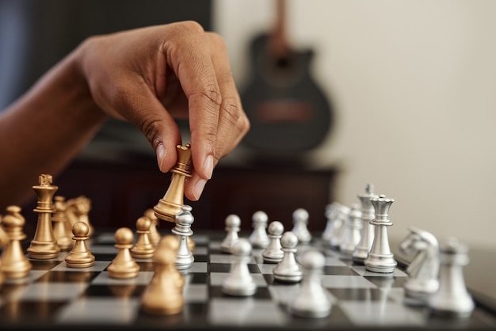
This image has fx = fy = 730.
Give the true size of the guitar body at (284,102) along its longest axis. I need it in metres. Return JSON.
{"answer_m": 0.480}

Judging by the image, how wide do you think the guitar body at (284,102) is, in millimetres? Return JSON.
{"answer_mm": 308}

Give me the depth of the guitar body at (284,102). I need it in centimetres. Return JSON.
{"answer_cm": 279.5}

